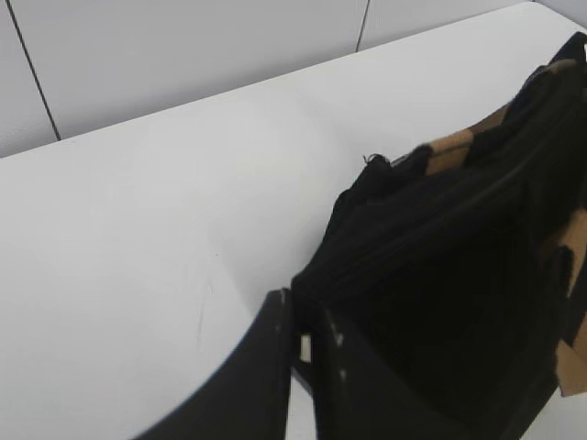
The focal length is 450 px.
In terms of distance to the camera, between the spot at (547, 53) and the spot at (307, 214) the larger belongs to the spot at (547, 53).
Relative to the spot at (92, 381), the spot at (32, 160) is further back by 4.1 inches.
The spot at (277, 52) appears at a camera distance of 20.0 inches.
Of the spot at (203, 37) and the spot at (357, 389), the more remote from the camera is the spot at (203, 37).
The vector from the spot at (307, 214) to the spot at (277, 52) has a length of 8.7 inches.
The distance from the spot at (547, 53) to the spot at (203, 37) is 18.4 inches.
